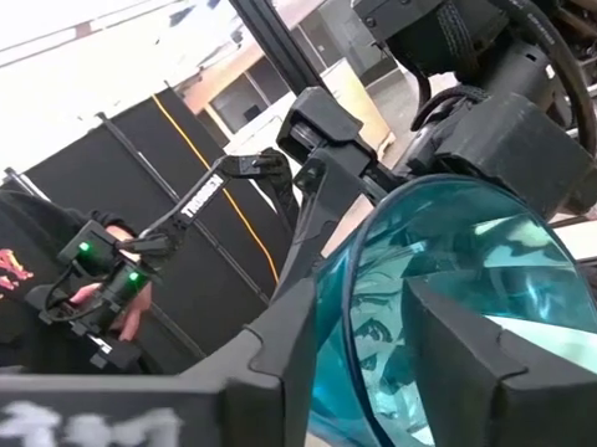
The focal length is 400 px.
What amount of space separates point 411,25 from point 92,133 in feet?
7.675

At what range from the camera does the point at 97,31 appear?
9.379ft

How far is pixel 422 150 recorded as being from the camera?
0.635 ft

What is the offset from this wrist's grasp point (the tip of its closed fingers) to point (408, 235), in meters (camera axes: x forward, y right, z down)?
(0.037, 0.024, -0.015)

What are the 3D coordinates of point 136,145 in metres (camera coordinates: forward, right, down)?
(2.326, -0.916, -0.440)

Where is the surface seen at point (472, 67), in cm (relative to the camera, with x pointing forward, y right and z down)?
(21.3, 9.4, -8.5)

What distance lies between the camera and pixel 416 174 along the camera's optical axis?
0.198 m

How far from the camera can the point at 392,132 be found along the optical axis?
15.047ft

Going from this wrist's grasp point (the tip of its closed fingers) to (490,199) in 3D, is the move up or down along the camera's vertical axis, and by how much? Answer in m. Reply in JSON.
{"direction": "up", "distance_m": 0.028}

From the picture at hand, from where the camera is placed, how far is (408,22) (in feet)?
0.676

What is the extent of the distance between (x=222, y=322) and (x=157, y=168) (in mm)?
1001

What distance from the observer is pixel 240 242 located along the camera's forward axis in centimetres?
269.6

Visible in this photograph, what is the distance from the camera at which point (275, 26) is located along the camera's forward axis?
529mm

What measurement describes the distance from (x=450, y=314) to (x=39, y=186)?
2322 mm

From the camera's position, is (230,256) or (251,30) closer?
(251,30)

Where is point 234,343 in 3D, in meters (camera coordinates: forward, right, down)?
(0.068, -0.011, 0.020)

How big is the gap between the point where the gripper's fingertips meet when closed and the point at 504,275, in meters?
0.074

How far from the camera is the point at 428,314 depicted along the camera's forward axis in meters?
0.083

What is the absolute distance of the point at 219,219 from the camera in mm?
2636

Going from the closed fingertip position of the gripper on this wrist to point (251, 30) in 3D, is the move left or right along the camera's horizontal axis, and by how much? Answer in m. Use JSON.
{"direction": "left", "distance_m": 0.078}

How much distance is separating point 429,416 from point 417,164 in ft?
0.442

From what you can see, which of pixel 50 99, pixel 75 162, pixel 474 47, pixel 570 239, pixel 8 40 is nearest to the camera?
pixel 474 47

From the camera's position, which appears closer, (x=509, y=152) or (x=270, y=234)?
(x=509, y=152)

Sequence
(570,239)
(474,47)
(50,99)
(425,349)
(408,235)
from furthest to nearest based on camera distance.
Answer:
(50,99) → (570,239) → (474,47) → (408,235) → (425,349)

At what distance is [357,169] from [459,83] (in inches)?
3.40

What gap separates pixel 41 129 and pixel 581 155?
312.4cm
